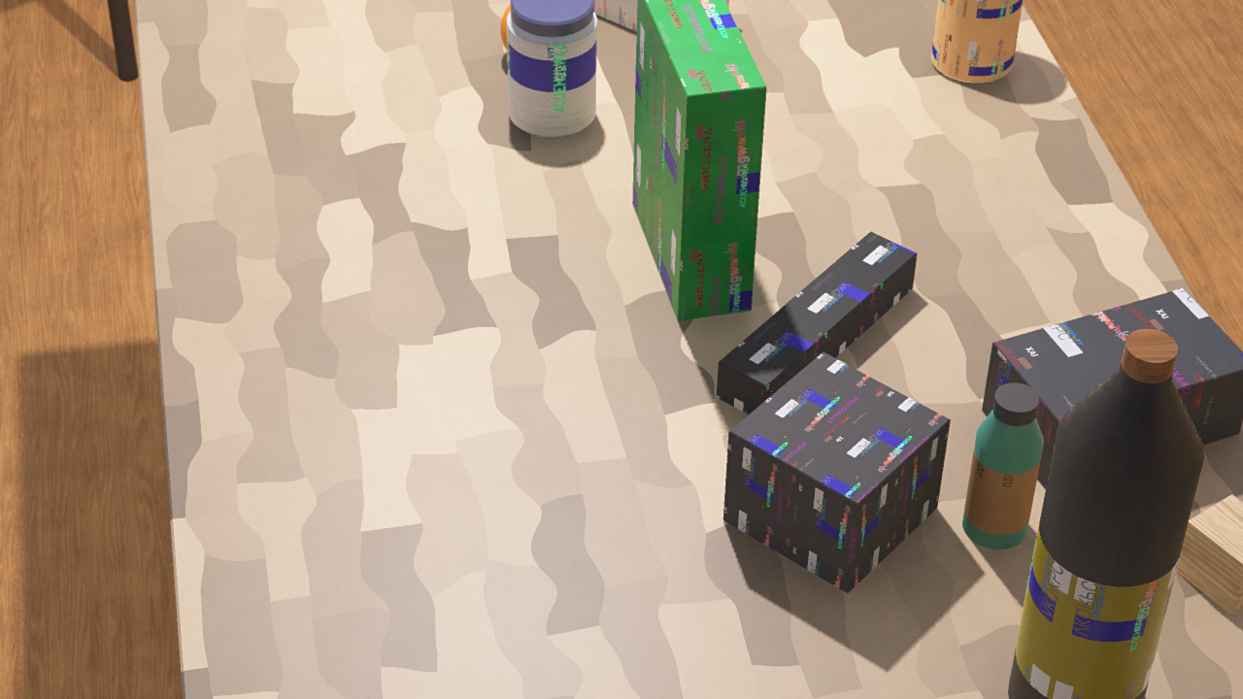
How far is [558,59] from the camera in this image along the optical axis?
1.965m

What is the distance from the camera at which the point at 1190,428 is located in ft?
4.539

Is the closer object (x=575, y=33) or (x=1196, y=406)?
(x=1196, y=406)

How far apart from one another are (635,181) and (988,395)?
0.360m

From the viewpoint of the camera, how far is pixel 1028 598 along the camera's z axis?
1.490 m

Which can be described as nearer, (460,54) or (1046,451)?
(1046,451)

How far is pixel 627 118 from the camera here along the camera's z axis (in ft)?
6.722

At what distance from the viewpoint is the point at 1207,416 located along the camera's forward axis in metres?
1.724

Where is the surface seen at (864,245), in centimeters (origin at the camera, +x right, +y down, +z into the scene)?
(19.3, -8.3, 186.0)

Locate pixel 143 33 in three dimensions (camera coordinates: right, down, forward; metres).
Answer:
(-0.436, -0.288, 2.137)

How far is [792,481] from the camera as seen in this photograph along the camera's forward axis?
1602mm

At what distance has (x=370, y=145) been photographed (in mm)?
2013

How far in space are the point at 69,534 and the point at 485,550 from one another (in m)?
1.120

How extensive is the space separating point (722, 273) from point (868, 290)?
0.376ft

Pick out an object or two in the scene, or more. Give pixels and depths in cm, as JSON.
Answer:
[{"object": "jar", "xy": [552, 66], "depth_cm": 196.9}]

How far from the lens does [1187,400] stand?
1.702 m

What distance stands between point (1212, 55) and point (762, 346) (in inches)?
72.98

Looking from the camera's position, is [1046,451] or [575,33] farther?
[575,33]
